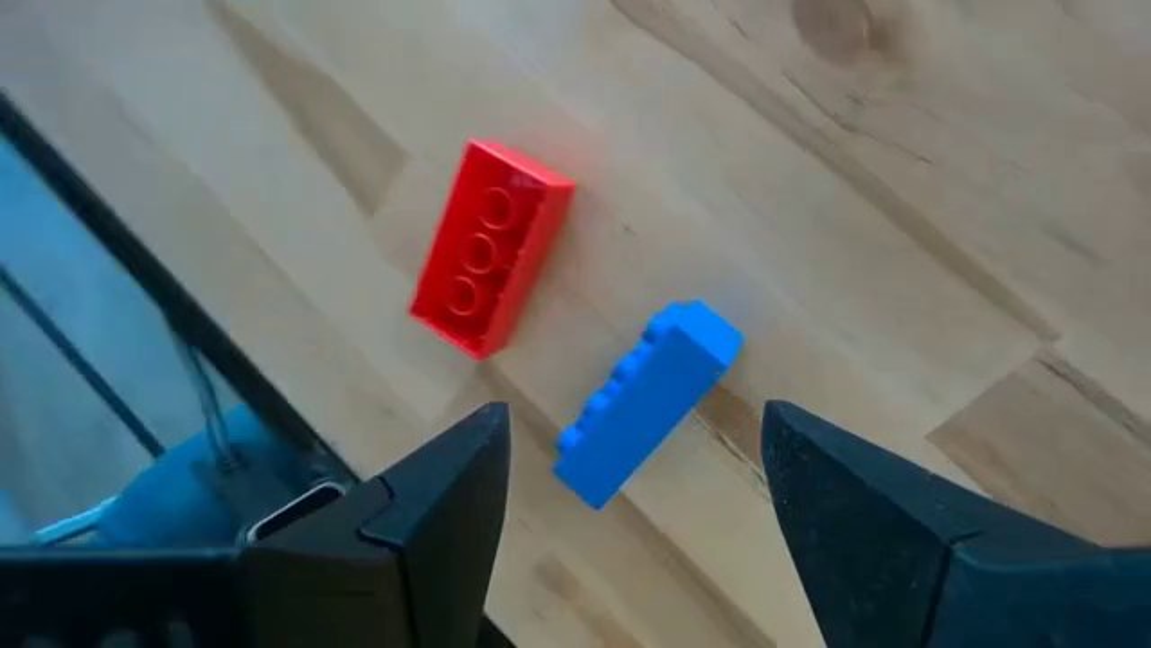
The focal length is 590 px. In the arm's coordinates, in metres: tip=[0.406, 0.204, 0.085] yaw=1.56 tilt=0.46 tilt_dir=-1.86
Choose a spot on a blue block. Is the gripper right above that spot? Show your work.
Blue block: at (642, 400)
Going straight down, the gripper lands at: (710, 355)
Gap right in the picture ≈ -0.018 m
Gap up in the picture ≈ -0.014 m
Picture right, in the arm's axes = (cos(yaw), sin(yaw)) = (cos(1.56), sin(1.56)) = (0.011, 1.000)
Picture up, in the arm's axes = (-sin(yaw), cos(yaw)) = (-1.000, 0.011)
Move = gap right × picture right + gap up × picture up = -0.018 × (0.011, 1.000) + (-0.014) × (-1.000, 0.011) = (0.014, -0.018) m
Goal = tip + move = (0.406, 0.204) + (0.014, -0.018) = (0.420, 0.186) m
Length of the move = √(0.014² + (-0.018)²) = 0.023 m
Lined up (within 0.02 m)? 0.023 ≥ 0.02, so no
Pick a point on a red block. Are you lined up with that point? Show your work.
Red block: at (486, 247)
Going straight down, the gripper lands at: (710, 355)
Gap right in the picture ≈ -0.074 m
Gap up in the picture ≈ 0.024 m
Picture right, in the arm's axes = (cos(yaw), sin(yaw)) = (cos(1.56), sin(1.56)) = (0.011, 1.000)
Picture up, in the arm's axes = (-sin(yaw), cos(yaw)) = (-1.000, 0.011)
Move = gap right × picture right + gap up × picture up = -0.074 × (0.011, 1.000) + 0.024 × (-1.000, 0.011) = (-0.025, -0.074) m
Goal = tip + move = (0.406, 0.204) + (-0.025, -0.074) = (0.381, 0.130) m
Length of the move = √((-0.025)² + (-0.074)²) = 0.078 m
Lined up (within 0.02 m)? 0.078 ≥ 0.02, so no
